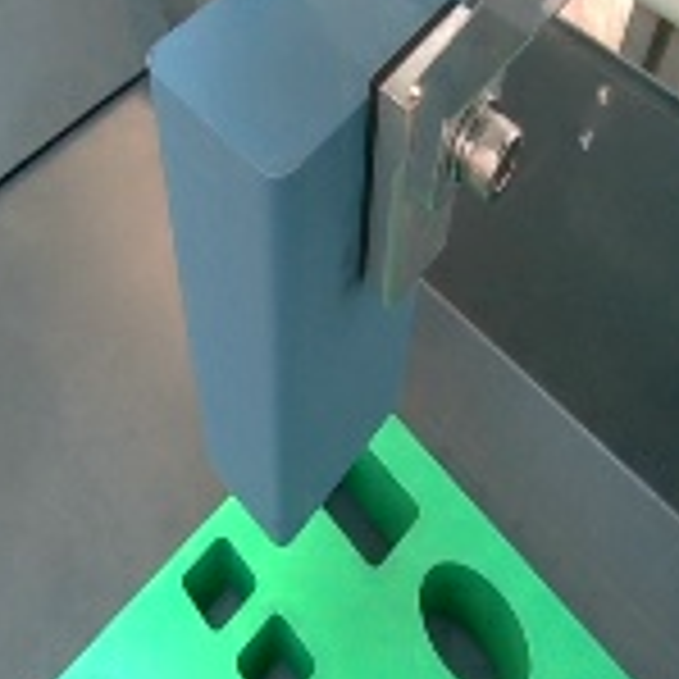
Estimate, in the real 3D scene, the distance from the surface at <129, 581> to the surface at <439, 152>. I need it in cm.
31 centimetres
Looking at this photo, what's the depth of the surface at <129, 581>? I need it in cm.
37 centimetres
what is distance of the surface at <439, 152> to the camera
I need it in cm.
12 centimetres
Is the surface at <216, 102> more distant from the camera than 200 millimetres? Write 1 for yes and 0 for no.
0
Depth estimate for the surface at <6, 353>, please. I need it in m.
0.43 metres
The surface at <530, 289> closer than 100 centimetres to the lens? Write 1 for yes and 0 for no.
1
